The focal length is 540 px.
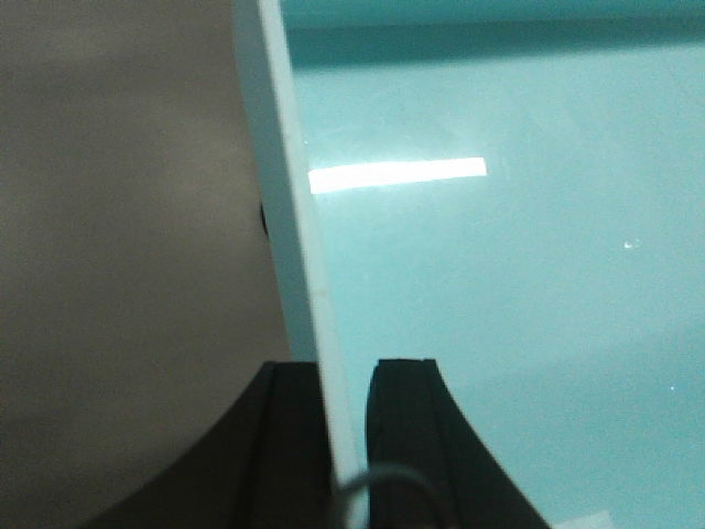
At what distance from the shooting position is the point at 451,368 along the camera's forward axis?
0.197 m

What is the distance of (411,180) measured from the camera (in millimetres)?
210

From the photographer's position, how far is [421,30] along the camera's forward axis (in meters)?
0.229

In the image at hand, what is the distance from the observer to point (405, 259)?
0.201 metres

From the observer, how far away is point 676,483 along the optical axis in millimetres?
218

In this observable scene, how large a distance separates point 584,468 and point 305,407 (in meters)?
0.159

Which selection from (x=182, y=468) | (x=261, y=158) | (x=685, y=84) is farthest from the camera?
(x=685, y=84)

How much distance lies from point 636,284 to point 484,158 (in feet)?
0.272

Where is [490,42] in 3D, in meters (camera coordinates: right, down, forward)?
(0.065, -0.085, 0.235)

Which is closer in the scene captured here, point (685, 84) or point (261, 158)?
point (261, 158)

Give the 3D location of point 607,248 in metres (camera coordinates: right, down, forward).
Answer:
(0.110, 0.003, 0.226)

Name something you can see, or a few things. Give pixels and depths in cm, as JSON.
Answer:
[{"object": "blue bin", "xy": [496, 277], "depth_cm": 20.9}]

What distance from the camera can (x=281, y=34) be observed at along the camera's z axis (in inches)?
4.81

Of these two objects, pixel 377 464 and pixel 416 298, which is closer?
pixel 377 464

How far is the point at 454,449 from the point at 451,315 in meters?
0.123

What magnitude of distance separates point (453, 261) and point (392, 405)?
0.123m

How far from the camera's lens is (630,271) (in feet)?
0.746

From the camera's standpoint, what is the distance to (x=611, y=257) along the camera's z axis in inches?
8.88
